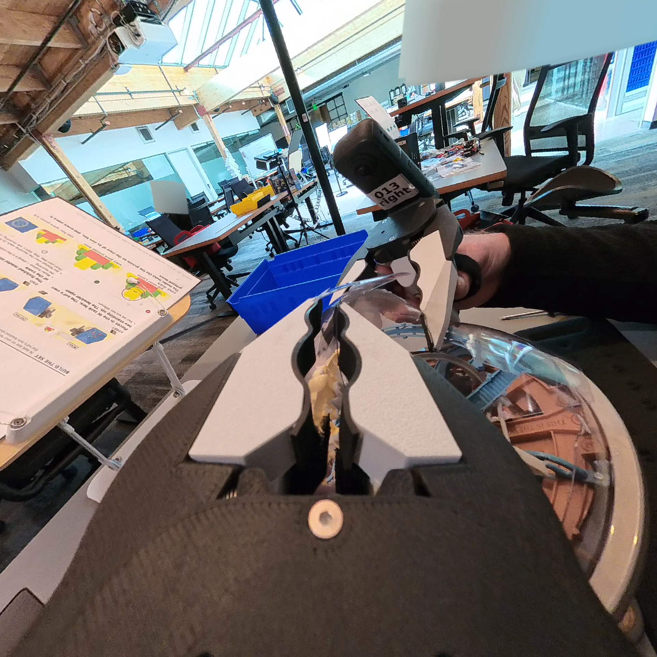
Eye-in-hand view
**Question:** Estimate how far from the lens the point at <119, 627> is. (Unit: mm)
**Answer:** 38 mm

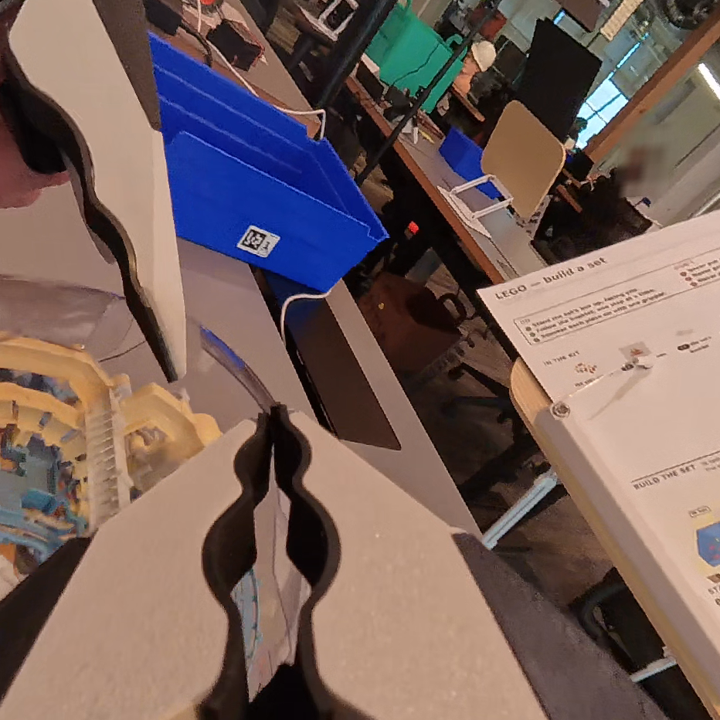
**Question:** Estimate how far from the lens the point at <568, 225> is. (Unit: mm)
**Answer:** 4568 mm

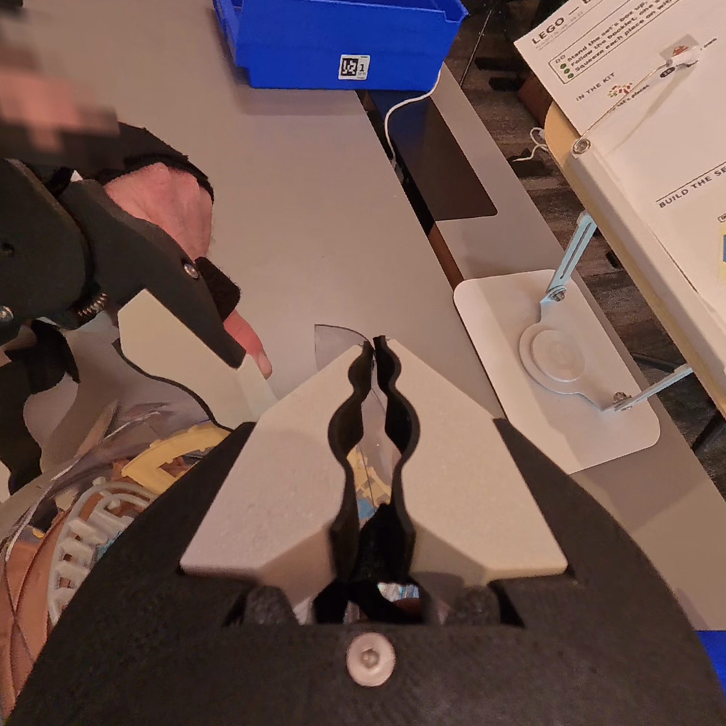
**Question:** Estimate how far from the lens the point at <305, 67> is. (Unit: mm)
**Answer:** 537 mm

